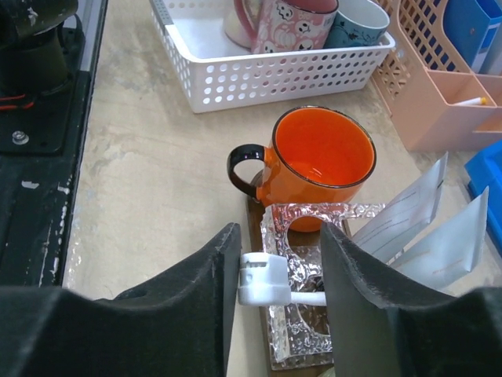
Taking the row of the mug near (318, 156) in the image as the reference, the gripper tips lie below it.
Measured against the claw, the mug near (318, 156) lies right.
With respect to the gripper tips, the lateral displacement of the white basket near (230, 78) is 2.3 inches to the left.
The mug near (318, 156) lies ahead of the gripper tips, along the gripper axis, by 6.3 inches.
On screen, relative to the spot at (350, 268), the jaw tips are higher.
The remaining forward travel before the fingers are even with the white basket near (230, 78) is 10.1 inches.
